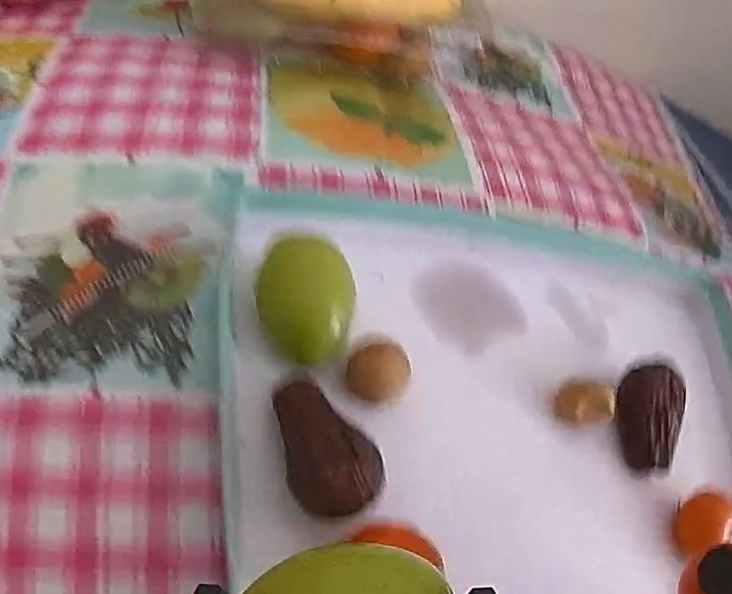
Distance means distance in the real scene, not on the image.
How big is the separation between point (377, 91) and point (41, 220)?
0.208 m

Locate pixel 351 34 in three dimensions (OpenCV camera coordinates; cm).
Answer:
(-0.7, -15.6, 31.4)

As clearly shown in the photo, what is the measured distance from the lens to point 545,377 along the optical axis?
0.261 metres

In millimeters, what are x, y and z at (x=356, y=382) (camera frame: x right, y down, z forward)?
(-4, 32, 213)

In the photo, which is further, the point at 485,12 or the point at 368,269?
the point at 485,12

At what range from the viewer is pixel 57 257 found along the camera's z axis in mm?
223

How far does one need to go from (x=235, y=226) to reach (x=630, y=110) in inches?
15.93

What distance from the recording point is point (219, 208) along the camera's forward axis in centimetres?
25.7

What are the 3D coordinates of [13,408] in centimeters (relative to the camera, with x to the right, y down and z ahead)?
(-13.1, 3.5, 18.4)

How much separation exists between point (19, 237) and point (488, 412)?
219 mm

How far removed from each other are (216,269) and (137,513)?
0.108 meters

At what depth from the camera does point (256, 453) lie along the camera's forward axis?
0.200 m

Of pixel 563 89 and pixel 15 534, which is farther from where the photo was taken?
pixel 563 89

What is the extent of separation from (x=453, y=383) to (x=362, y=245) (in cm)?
7.5

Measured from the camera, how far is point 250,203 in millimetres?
233

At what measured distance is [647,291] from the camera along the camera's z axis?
1.058ft

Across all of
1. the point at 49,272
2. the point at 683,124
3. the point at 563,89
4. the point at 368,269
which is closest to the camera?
the point at 49,272

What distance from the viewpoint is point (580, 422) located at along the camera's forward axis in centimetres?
24.0

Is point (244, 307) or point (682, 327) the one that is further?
point (682, 327)

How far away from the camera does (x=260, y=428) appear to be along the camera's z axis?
0.206m

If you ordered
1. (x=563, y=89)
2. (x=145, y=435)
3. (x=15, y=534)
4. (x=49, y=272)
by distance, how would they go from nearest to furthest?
(x=15, y=534)
(x=145, y=435)
(x=49, y=272)
(x=563, y=89)

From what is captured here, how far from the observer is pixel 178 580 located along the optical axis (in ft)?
0.557

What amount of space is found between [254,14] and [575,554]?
1.049 ft
